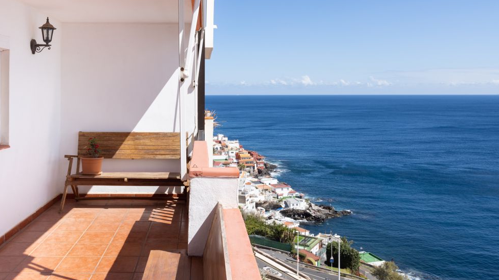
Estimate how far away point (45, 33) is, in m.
3.85
